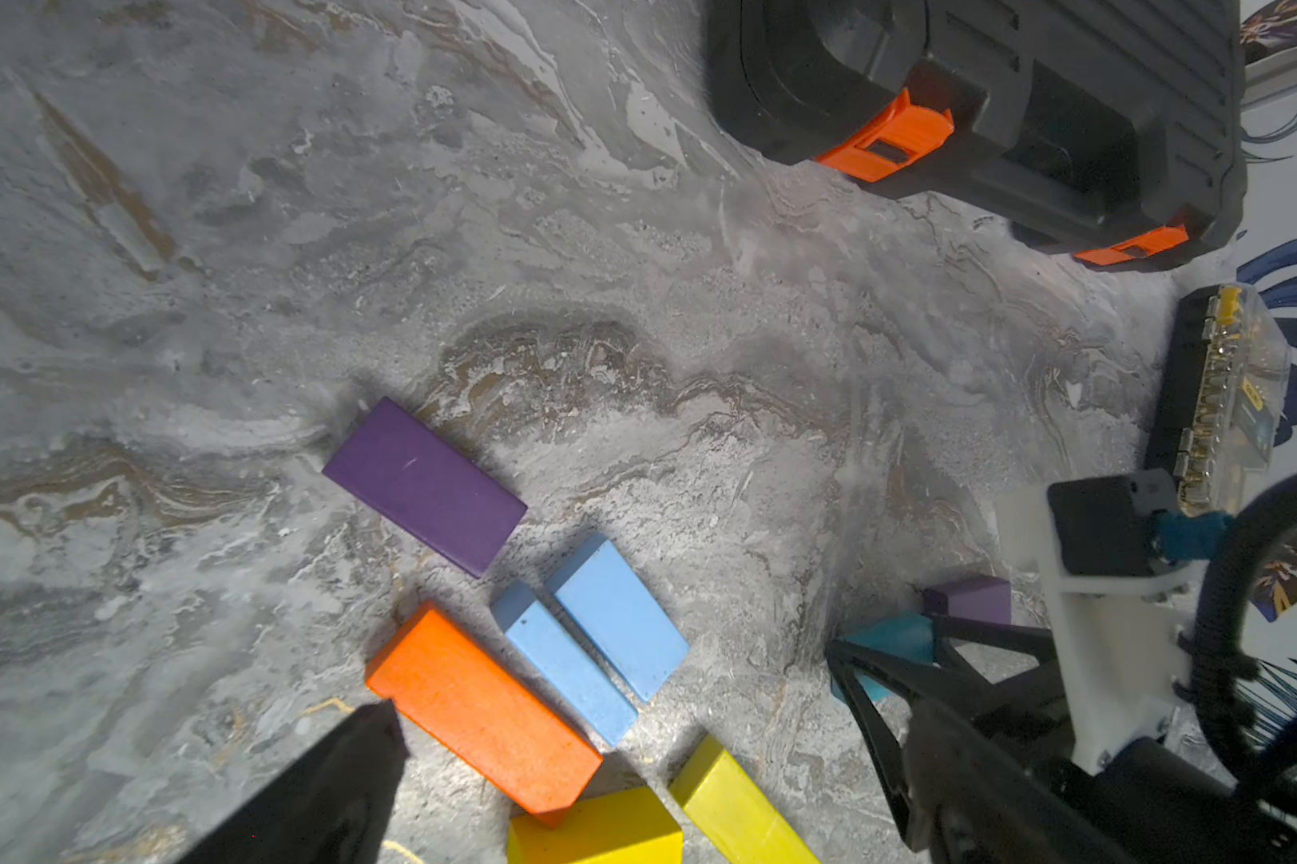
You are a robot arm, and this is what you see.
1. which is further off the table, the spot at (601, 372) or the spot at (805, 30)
It's the spot at (805, 30).
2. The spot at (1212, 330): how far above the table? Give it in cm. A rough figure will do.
Its height is 3 cm.
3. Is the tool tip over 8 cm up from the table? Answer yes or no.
yes
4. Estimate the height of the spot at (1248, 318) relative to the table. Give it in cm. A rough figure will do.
Its height is 4 cm.
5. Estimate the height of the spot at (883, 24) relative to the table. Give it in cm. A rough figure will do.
It's 8 cm up.
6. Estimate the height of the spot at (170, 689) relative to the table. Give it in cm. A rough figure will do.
Its height is 0 cm.
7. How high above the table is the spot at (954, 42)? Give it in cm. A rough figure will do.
Its height is 8 cm.
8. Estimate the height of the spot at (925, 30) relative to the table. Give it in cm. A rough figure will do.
Its height is 8 cm.
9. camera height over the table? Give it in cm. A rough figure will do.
The camera is at 21 cm.
